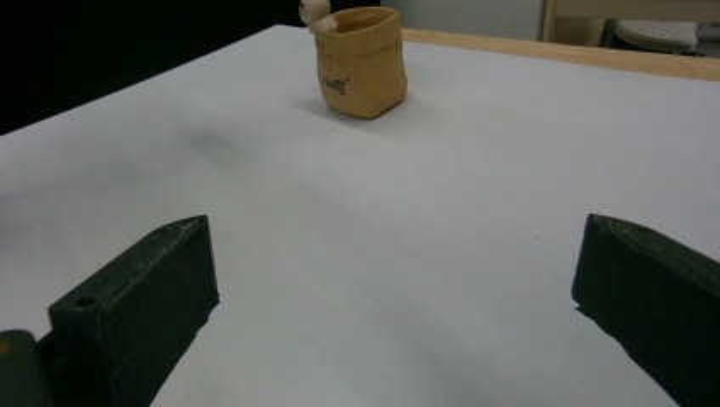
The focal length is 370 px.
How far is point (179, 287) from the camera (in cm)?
7.3
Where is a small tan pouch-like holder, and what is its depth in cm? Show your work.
Pixel: (360, 66)
Endpoints: (319, 67), (401, 58)
Apparent size = √((401 − 319)² + (67 − 58)²) = 82 px
Actual size ≈ 7.2 cm
Distance = focal length × actual size / apparent size = 370 × 7.2 / 82 = 32.5 cm
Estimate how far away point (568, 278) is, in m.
0.175
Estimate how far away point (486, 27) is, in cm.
140.2
